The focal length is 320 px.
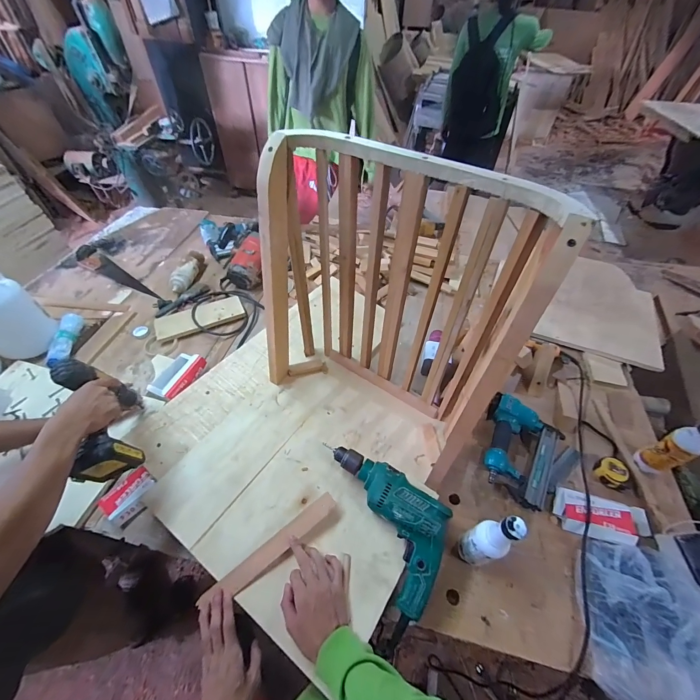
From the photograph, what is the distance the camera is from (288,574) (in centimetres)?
53.7

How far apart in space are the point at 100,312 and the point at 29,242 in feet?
4.541

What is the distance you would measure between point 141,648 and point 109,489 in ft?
2.772

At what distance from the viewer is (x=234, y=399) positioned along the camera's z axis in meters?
0.771

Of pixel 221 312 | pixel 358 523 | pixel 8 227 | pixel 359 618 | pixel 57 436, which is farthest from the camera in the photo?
pixel 8 227

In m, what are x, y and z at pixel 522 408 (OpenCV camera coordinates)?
(0.422, 0.142, 0.773)

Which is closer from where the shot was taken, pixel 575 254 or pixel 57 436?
pixel 575 254

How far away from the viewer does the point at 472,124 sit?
6.466ft

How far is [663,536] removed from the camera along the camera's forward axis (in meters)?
0.610

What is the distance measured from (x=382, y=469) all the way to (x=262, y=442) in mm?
271

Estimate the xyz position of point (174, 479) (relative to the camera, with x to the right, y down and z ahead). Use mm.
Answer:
(-355, 261, 642)

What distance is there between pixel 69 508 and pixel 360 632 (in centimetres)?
59.3

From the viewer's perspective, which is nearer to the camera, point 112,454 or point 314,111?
point 112,454

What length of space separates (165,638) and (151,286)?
4.012 feet

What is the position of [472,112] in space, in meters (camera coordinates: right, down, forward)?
(0.744, -1.449, 1.931)

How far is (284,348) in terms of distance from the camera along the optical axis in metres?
0.737

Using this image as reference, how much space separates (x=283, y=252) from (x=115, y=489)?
60.4 cm

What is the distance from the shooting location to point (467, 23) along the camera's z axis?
1710 millimetres

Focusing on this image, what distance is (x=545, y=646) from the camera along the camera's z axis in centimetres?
54.2

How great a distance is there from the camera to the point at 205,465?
65.9cm

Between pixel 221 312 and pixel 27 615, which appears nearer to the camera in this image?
pixel 27 615

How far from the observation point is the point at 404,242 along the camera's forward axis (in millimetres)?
520

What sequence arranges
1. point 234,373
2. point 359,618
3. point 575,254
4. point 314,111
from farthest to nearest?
1. point 314,111
2. point 234,373
3. point 359,618
4. point 575,254
